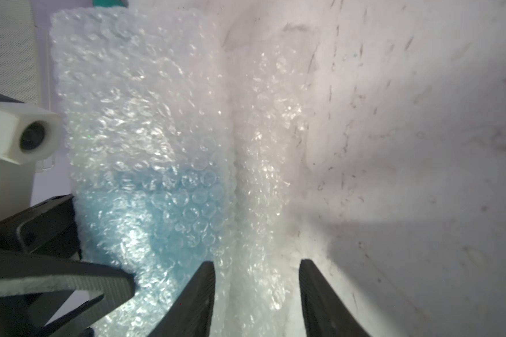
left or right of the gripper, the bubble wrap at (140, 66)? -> left
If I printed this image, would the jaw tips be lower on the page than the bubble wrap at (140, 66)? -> yes
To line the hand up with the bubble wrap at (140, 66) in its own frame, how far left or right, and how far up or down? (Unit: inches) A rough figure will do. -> left 2in, up 3in
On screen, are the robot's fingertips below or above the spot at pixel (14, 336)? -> above
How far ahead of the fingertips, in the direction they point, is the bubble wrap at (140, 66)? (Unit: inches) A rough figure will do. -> about 2in
